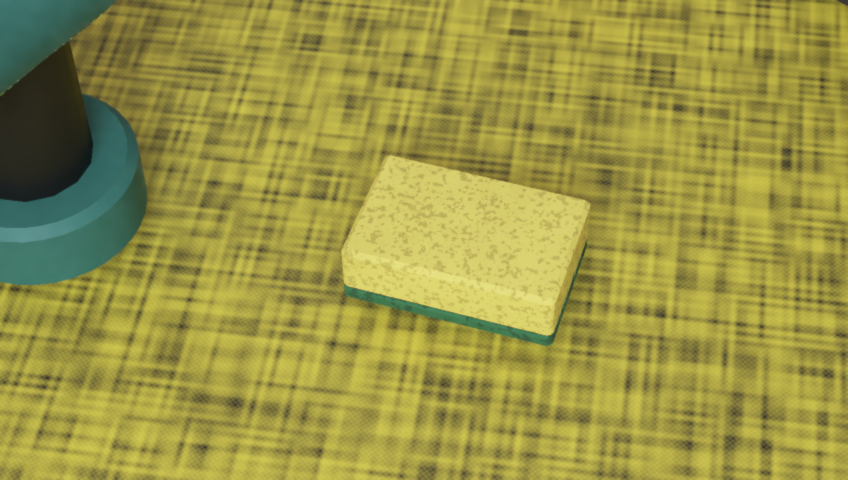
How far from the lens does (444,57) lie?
0.803m

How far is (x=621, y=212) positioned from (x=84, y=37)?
0.267 metres

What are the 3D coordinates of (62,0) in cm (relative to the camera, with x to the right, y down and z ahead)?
(-13.2, -8.8, 63.8)

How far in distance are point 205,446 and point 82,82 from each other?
0.695 feet

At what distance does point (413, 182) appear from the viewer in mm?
713

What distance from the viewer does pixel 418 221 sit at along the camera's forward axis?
2.295ft

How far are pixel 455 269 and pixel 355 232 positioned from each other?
0.044 metres

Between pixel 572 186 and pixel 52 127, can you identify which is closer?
pixel 52 127

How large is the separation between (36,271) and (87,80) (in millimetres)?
124

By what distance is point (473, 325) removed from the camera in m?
0.698

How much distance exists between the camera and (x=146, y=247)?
73.1cm

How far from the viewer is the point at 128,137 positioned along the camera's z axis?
2.380 feet

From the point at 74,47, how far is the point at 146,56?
35 mm

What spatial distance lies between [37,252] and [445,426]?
0.178 metres

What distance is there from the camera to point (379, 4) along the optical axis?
2.713 ft

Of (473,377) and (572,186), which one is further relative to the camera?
(572,186)

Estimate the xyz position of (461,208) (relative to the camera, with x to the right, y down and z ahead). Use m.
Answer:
(0.015, -0.013, 0.704)

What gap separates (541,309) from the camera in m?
0.676

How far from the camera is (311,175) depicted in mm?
756

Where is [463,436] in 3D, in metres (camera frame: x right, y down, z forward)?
(0.015, 0.075, 0.667)
